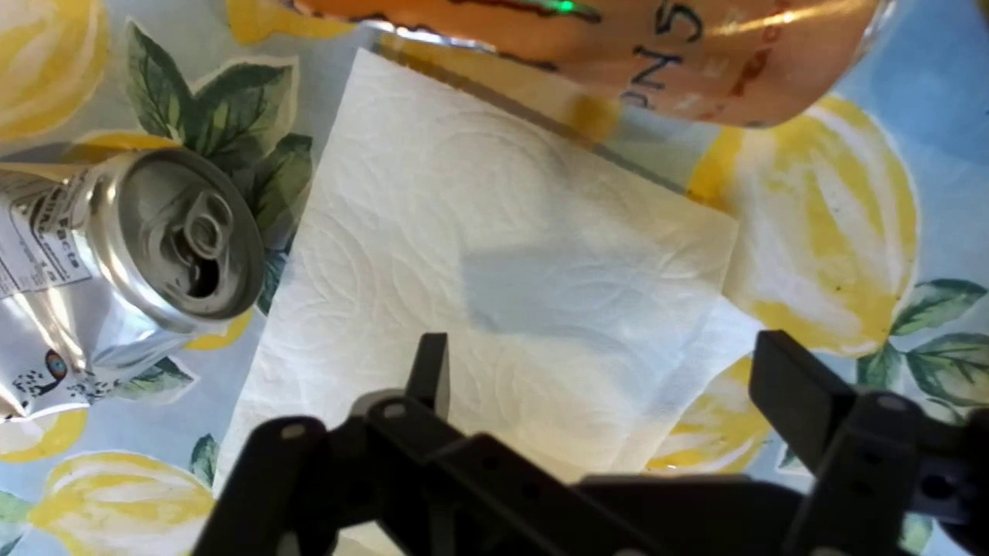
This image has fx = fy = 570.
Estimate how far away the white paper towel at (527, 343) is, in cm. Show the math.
True size ≈ 14.9 cm
Edge pixels: (290, 262), (690, 400)
Size in the image = √((690 − 290)² + (400 − 262)²) = 423 px
Depth = focal length × true size ÷ size in the image = 570 × 14.9 ÷ 423 = 20.1 cm
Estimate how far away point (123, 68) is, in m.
0.186
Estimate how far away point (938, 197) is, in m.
0.170
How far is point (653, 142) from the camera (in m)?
0.175
